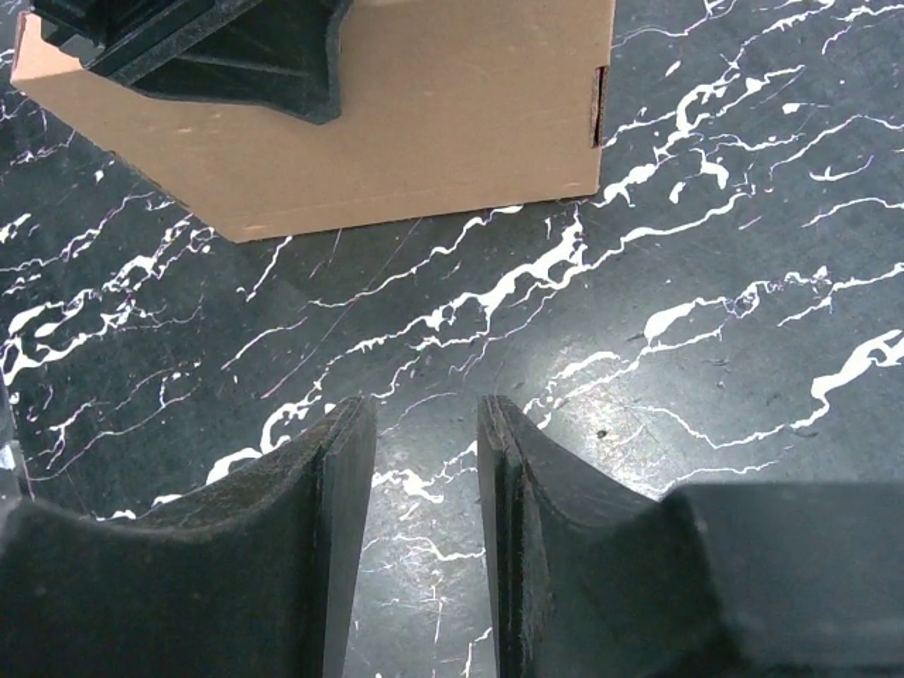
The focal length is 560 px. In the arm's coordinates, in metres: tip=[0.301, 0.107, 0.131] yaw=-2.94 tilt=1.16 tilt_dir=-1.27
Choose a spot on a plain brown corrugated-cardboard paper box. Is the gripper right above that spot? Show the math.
Plain brown corrugated-cardboard paper box: at (472, 98)
Spot straight below the gripper: (481, 445)
Gap right in the image ≈ 0.011 m
Gap up in the image ≈ 0.118 m
Image right, in the arm's axes = (cos(yaw), sin(yaw)) = (cos(-2.94), sin(-2.94)) = (-0.980, -0.200)
Image up, in the arm's axes = (-sin(yaw), cos(yaw)) = (0.200, -0.980)
Move = gap right × image right + gap up × image up = 0.011 × (-0.980, -0.200) + 0.118 × (0.200, -0.980) = (0.013, -0.118) m
Goal = tip + move = (0.301, 0.107) + (0.013, -0.118) = (0.314, -0.011) m
Length of the move = √(0.013² + (-0.118)²) = 0.119 m
Lined up (within 0.02 m)? 0.119 ≥ 0.02, so no
